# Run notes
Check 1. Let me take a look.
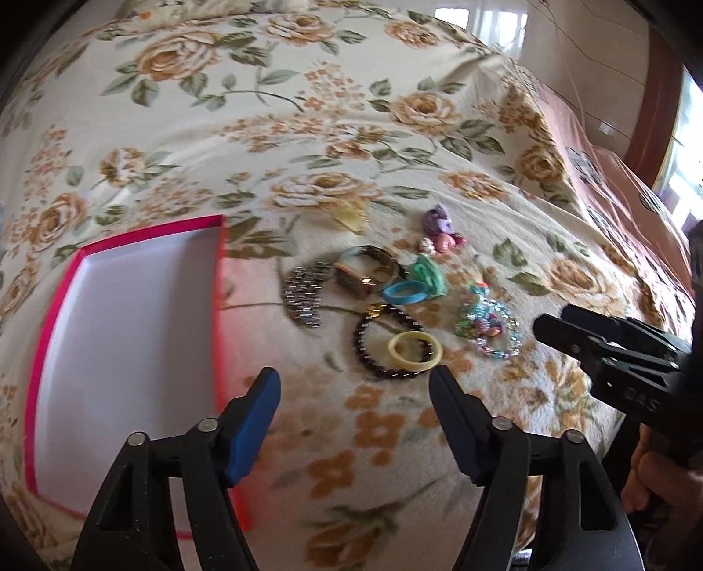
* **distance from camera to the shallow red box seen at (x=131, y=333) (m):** 0.178
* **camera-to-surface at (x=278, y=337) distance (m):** 0.202
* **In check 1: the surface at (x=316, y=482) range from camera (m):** 0.131
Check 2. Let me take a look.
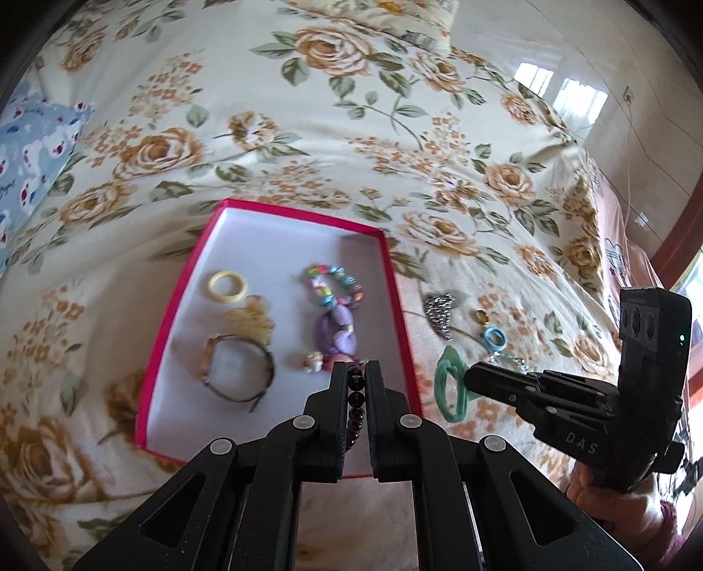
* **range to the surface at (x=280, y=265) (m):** 0.289
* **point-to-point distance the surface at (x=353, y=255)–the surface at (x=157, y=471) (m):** 0.317
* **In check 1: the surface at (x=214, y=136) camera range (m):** 0.400
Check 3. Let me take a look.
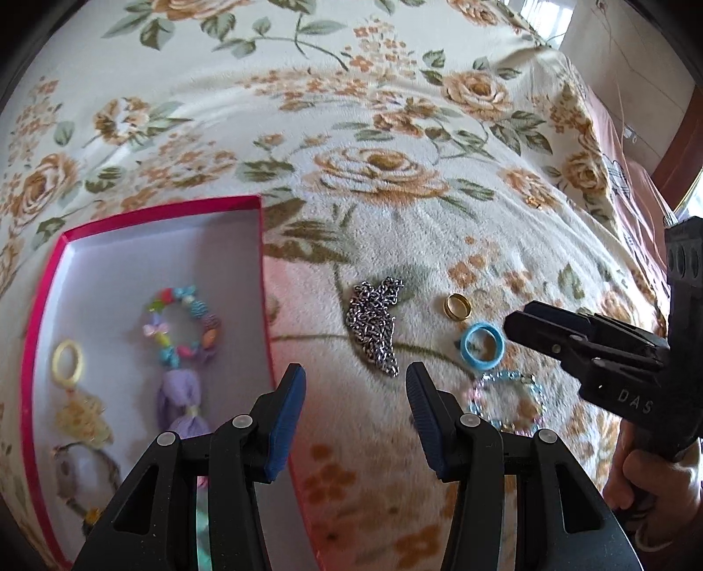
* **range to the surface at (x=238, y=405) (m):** 0.137
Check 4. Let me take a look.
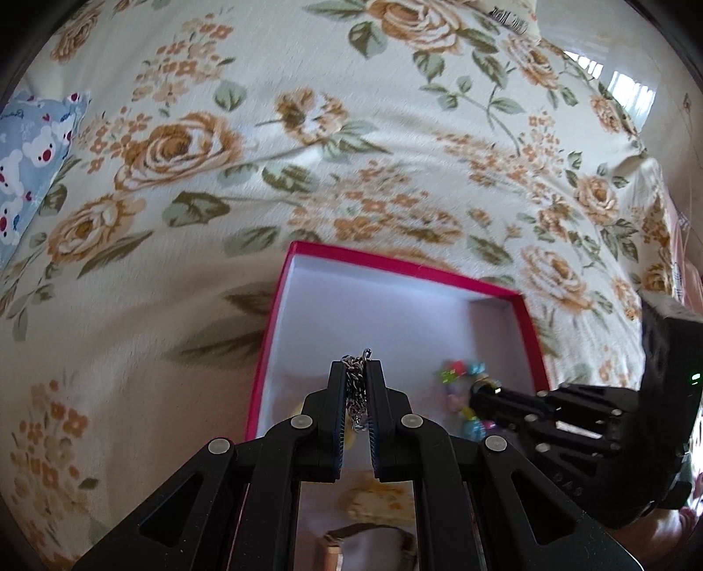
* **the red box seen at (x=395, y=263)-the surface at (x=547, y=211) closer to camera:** red box seen at (x=395, y=263)
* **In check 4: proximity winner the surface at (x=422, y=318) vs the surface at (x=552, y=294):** surface at (x=422, y=318)
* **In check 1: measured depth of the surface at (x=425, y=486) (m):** 0.128
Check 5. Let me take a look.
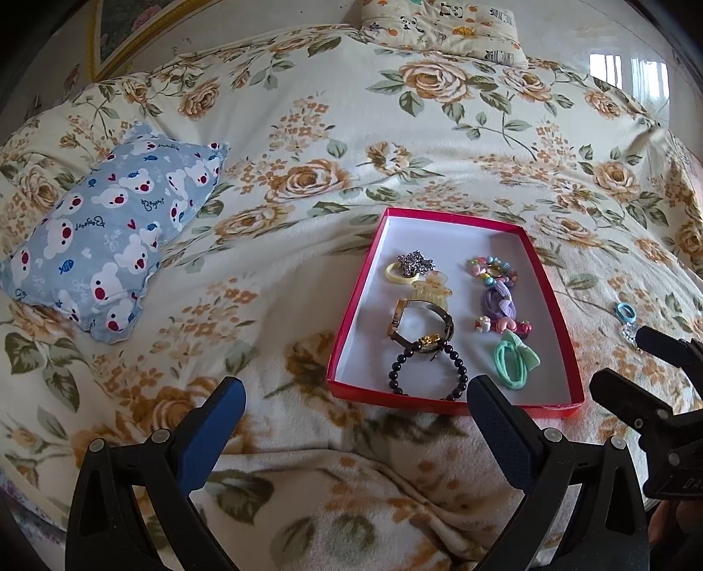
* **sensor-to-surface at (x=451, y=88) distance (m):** 0.459
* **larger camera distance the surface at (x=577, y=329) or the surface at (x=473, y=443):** surface at (x=577, y=329)
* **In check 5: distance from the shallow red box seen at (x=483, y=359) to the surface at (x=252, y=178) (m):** 0.589
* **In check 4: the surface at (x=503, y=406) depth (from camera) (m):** 0.143
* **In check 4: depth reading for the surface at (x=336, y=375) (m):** 0.108
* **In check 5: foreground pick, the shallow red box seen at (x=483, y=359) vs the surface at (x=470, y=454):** surface at (x=470, y=454)
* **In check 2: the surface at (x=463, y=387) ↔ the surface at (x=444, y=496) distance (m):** 0.140
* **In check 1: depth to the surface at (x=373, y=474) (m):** 0.135
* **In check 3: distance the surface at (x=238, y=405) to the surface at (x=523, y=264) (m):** 0.281
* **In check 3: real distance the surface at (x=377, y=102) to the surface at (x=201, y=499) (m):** 0.537
